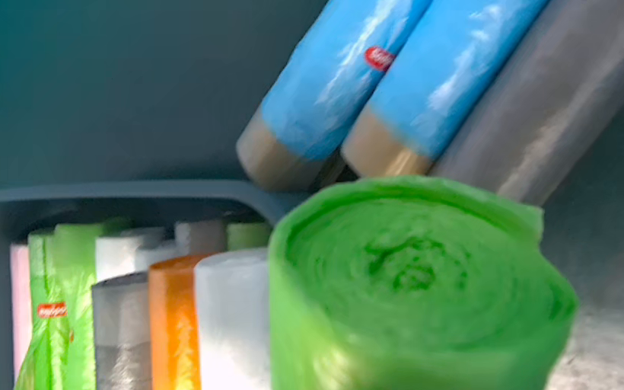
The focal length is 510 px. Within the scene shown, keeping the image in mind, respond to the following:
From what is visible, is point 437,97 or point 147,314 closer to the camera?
point 437,97

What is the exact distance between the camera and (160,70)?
15.08 inches

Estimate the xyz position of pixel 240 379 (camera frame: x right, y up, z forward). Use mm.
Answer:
(-29, -72, 234)

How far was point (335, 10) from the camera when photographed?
24.7 cm

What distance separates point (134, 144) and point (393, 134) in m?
0.248

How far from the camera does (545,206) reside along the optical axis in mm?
229

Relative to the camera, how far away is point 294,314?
0.230ft

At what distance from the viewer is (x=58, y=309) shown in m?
0.407

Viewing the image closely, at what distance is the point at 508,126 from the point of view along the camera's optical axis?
0.200 meters

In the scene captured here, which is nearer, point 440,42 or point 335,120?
point 440,42

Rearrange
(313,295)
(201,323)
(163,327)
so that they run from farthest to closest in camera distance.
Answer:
(163,327)
(201,323)
(313,295)

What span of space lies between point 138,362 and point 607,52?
263mm

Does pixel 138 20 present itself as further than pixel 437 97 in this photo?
Yes

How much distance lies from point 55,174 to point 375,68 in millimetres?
346

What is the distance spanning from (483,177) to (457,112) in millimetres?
30

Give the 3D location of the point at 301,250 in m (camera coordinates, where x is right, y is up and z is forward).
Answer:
(-0.001, -0.007, 0.079)

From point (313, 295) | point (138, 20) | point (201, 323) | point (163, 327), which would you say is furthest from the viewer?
point (138, 20)

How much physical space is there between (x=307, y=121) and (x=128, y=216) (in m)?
0.205

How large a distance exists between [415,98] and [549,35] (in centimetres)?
6.1

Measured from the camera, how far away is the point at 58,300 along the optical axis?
40.5cm

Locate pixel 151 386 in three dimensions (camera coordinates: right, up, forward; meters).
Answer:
(-0.081, -0.091, 0.292)

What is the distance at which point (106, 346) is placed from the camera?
29.6 cm

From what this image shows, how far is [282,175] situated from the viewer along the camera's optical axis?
0.900ft
